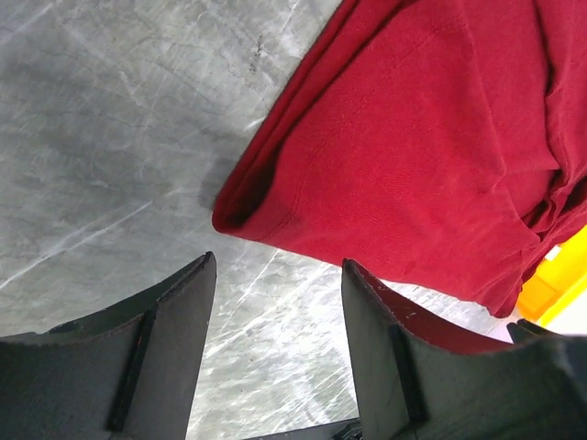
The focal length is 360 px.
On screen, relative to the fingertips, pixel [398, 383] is lower.
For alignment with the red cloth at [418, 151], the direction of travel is right.
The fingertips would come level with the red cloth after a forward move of 0.088 meters.
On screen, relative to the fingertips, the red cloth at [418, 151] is higher.
